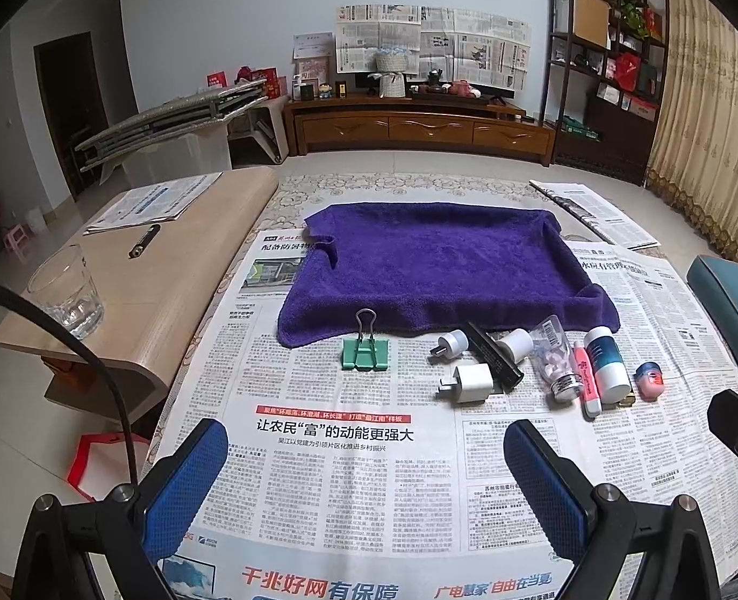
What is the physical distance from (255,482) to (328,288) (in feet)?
0.676

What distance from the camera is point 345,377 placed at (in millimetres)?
288

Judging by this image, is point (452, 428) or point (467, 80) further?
point (467, 80)

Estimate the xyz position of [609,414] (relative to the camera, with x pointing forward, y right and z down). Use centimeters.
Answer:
(24.1, 23.1, 10.3)

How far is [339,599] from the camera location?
15.1 centimetres

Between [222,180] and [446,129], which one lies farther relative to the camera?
[446,129]

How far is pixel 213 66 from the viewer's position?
1844 mm

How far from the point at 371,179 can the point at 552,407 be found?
0.524 meters

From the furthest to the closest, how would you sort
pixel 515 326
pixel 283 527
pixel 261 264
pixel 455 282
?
pixel 261 264, pixel 455 282, pixel 515 326, pixel 283 527

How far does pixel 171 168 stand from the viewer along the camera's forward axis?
1.268 metres

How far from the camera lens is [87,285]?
0.881 ft

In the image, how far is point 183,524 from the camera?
0.064m

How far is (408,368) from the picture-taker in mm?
294

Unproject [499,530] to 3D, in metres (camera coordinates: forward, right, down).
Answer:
(0.182, 0.095, 0.163)

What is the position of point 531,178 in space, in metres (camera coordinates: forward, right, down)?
(1.768, 0.991, -0.767)

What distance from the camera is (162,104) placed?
6.556 ft

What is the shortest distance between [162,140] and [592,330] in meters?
1.579

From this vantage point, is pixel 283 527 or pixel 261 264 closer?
pixel 283 527

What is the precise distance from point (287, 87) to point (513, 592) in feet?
8.670

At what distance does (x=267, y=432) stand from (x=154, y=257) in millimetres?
294

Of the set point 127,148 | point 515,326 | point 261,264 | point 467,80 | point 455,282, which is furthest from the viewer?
point 467,80

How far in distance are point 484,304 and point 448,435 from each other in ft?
0.428

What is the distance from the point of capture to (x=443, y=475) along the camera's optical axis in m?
0.219
